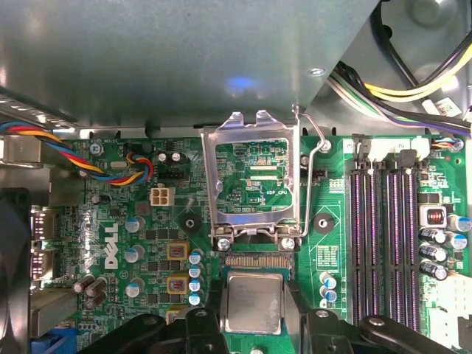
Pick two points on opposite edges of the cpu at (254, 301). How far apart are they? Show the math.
True size ~ 3.2 cm
Endpoints: (253, 332), (255, 273)
Apparent size = sqrt((255 - 253)**2 + (332 - 273)**2) = 59 px
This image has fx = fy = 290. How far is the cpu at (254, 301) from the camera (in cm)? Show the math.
Depth = focal length * true size / apparent size = 290 * 3.2 / 59 = 15.7 cm
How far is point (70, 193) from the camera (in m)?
0.159
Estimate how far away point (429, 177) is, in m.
0.162
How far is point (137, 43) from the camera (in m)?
0.080
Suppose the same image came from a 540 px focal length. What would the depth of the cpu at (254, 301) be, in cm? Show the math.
Depth = focal length * true size / apparent size = 540 * 3.2 / 59 = 29.3 cm
